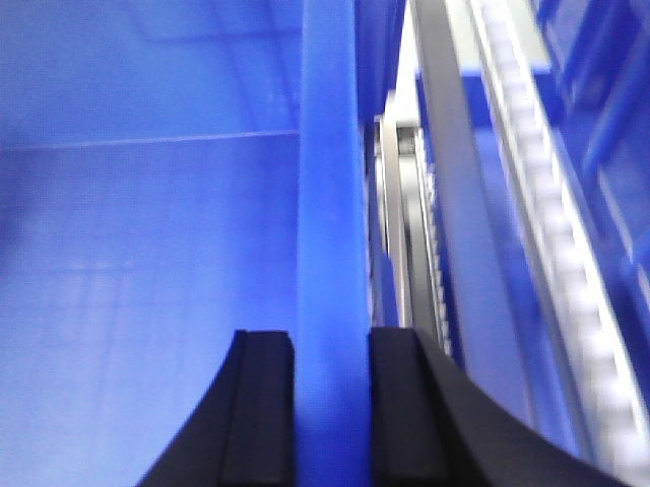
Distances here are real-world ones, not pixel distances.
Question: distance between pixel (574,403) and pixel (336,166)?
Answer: 29.1 centimeters.

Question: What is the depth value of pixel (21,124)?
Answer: 31.2 centimeters.

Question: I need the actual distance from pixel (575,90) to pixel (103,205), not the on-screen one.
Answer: 41.1 centimeters.

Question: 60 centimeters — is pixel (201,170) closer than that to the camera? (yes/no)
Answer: Yes.

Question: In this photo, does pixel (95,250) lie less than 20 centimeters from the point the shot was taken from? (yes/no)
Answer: No.

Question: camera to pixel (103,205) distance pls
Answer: 31.5 centimeters.

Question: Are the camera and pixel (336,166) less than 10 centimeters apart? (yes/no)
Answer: No.

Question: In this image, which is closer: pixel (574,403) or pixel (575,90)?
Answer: Pixel (574,403).

